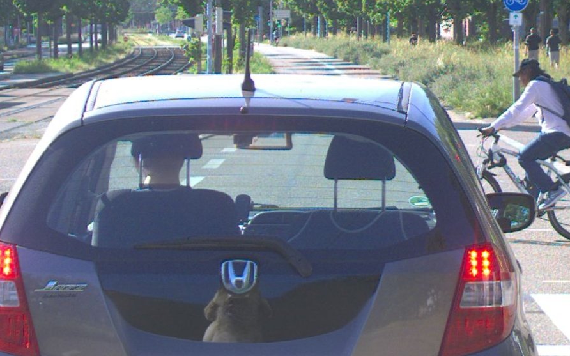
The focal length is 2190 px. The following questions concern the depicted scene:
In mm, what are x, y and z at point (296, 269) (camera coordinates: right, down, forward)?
(37, 301, 7307)

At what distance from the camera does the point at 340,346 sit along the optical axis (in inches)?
229

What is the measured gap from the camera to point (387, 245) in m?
7.18

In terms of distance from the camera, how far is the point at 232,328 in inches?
231

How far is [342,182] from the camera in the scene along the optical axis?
693 cm

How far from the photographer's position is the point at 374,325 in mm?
5701

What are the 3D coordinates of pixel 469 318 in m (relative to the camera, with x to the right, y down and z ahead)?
(0.48, 0.37, 5.75)

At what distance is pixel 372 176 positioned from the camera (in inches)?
286

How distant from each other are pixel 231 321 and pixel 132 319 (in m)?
0.27

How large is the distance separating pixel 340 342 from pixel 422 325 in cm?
22

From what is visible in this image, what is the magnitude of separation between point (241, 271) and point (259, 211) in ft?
3.15

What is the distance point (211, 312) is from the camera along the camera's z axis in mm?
5783

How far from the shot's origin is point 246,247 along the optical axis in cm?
746

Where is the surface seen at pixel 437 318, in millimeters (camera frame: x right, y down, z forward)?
(400, 366, 5747)

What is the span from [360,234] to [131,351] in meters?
1.55

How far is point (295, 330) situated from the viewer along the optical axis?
5.84m
